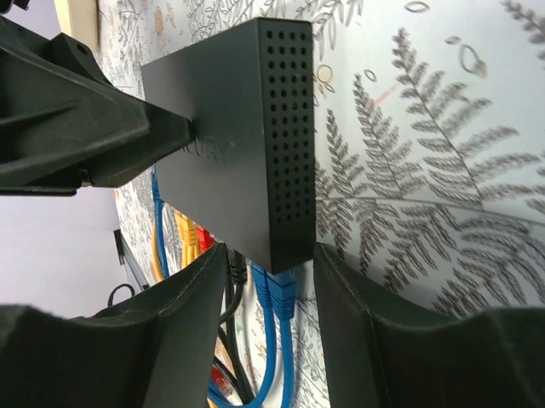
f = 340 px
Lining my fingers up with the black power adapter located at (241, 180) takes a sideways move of 1.3 cm to the left.
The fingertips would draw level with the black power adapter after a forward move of 2.3 cm.
